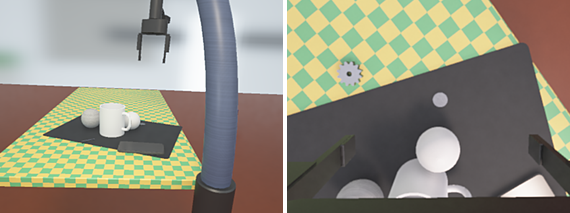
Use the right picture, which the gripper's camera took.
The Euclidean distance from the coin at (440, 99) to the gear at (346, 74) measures 6 inches.
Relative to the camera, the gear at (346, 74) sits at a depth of 16 inches.
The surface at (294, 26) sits 16 inches from the camera.
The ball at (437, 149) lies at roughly 14 inches from the camera.
